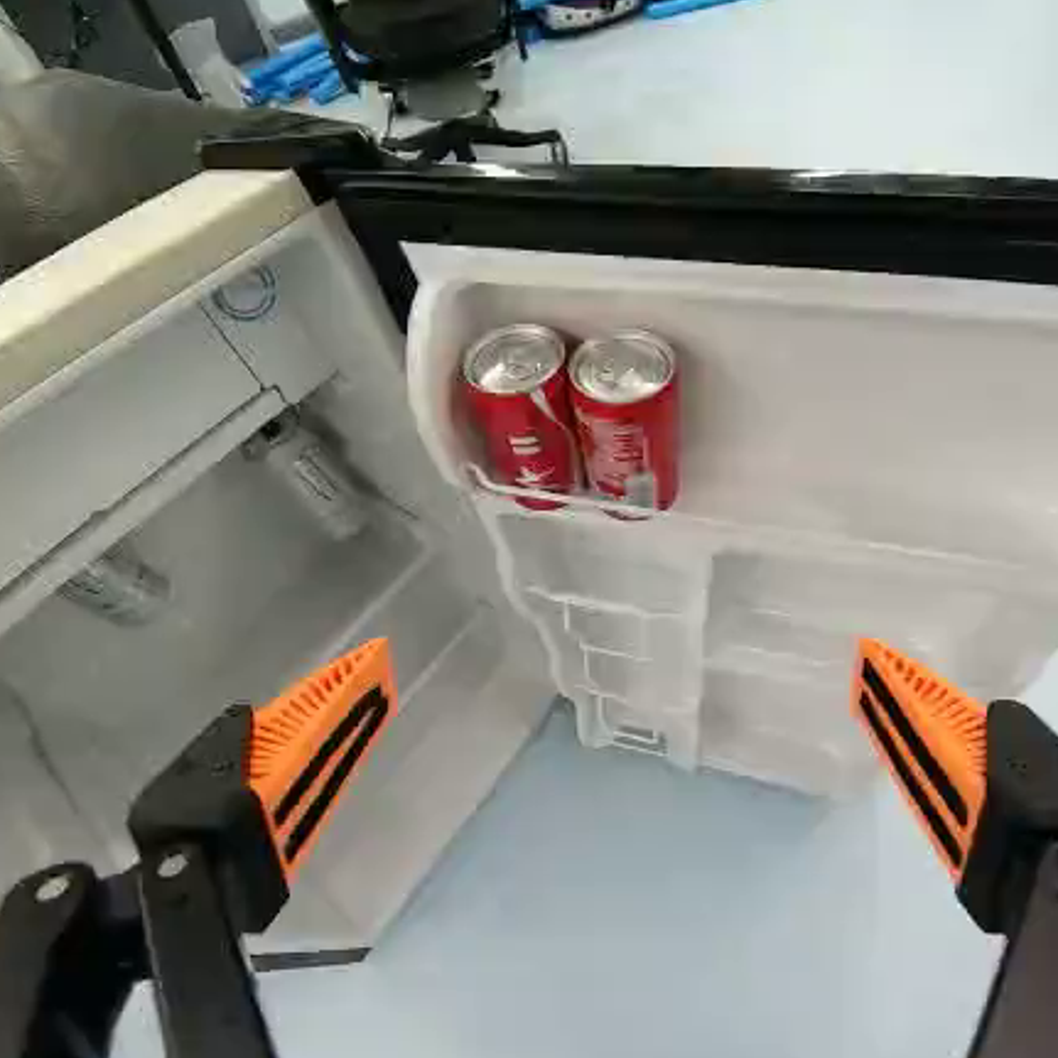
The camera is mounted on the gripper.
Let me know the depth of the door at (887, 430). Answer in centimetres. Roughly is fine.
approx. 31 centimetres

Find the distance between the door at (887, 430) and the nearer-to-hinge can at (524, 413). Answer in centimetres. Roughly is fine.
approx. 19 centimetres

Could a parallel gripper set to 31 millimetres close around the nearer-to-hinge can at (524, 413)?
no

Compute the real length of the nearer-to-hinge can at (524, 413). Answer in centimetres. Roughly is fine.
approx. 9 centimetres

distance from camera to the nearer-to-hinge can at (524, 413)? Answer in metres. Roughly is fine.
approx. 0.30 metres

